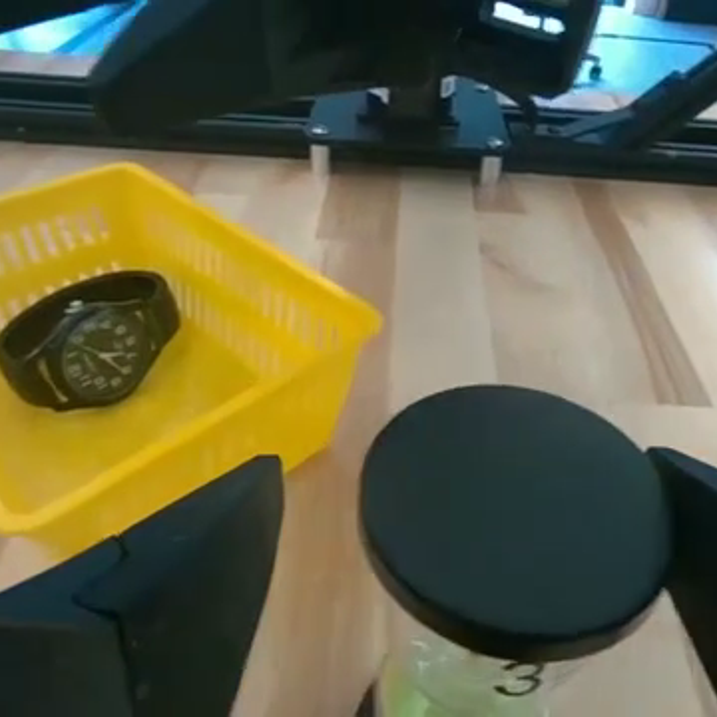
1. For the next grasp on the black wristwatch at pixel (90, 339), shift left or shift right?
Left
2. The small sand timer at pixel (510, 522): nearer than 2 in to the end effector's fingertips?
Yes
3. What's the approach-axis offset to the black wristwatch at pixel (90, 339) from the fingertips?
11.5 cm
